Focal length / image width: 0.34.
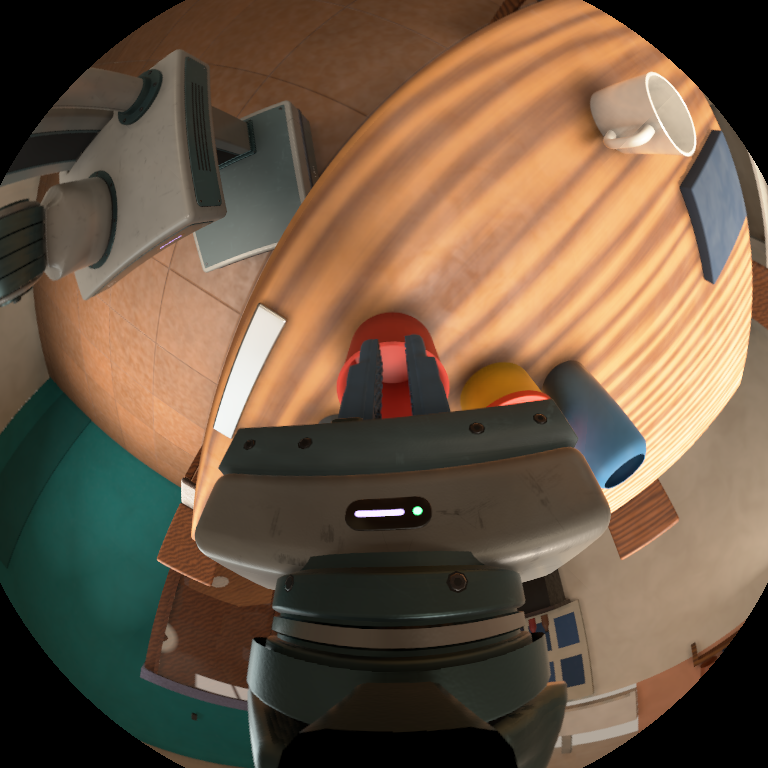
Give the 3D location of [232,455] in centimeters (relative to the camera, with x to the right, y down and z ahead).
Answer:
(-4.9, 2.3, 7.3)

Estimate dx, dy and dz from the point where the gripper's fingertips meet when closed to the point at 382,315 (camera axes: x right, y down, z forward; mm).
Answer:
(-7, -47, 91)

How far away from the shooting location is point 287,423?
14.10 inches

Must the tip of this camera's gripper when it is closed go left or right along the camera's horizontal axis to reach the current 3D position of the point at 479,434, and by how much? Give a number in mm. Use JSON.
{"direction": "right", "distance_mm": 21}

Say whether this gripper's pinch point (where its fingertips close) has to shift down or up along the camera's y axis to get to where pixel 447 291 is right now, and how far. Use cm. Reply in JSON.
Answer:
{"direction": "up", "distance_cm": 7.3}

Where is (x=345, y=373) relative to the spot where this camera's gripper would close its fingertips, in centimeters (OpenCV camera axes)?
(-3.9, 1.2, 5.9)

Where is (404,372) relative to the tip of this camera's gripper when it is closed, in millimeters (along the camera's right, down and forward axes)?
(18, 7, 139)

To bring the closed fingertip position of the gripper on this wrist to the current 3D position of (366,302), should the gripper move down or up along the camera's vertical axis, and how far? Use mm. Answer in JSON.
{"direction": "up", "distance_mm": 62}

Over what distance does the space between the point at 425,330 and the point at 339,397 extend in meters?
0.107

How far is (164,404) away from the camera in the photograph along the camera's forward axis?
1407 millimetres

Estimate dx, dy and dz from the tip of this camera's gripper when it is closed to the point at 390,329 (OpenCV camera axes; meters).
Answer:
(0.000, -0.026, 0.058)

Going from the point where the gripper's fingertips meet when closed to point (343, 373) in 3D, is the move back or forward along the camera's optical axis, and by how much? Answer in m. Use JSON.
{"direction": "forward", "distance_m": 0.051}

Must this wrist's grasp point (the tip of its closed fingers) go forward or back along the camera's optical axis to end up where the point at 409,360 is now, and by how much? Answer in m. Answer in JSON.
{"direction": "back", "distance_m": 0.032}

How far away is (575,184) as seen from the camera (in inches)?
6.38

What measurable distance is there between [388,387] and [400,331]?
0.322 feet

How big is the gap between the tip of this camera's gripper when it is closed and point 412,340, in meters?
0.019

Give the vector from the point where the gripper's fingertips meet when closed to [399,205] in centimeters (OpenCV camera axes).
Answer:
(0.8, -14.2, 3.6)

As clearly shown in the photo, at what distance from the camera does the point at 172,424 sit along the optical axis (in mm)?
1524

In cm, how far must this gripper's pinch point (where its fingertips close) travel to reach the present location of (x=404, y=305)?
11.3
